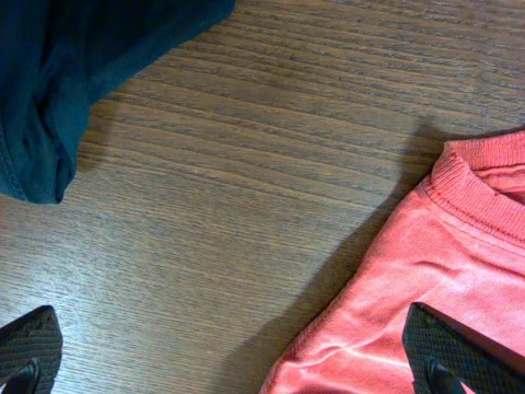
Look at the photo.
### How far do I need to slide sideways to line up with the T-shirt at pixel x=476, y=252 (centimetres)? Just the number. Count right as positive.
10

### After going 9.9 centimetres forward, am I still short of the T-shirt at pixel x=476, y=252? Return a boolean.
False

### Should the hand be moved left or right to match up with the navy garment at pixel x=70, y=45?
left

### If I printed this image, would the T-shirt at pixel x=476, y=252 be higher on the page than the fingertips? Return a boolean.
True

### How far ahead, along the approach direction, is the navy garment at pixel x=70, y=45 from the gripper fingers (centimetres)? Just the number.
6

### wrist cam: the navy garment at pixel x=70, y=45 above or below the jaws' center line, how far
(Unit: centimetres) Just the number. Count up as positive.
7

